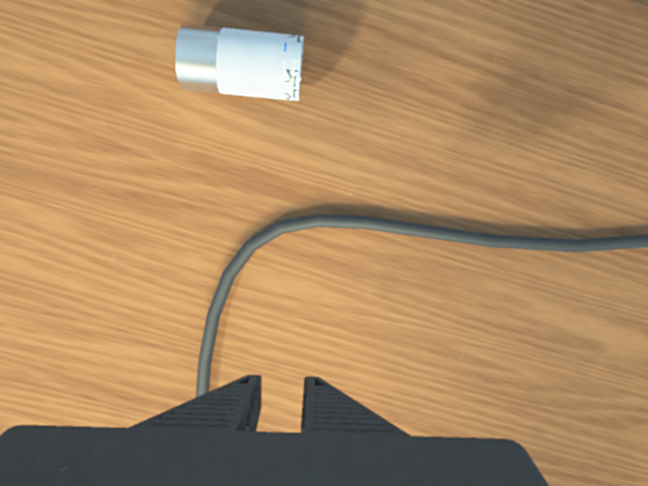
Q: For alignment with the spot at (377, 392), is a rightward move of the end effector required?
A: Yes.
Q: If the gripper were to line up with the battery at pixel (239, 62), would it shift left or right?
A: Left.
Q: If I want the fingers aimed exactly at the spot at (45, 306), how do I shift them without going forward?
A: Left: 12.3 cm, then up: 0.1 cm.
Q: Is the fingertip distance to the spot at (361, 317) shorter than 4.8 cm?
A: No.
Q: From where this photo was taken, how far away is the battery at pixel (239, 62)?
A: 19.7 cm.
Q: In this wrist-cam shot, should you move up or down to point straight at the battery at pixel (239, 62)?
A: Up.
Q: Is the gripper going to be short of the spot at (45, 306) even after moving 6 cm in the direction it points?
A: Yes.
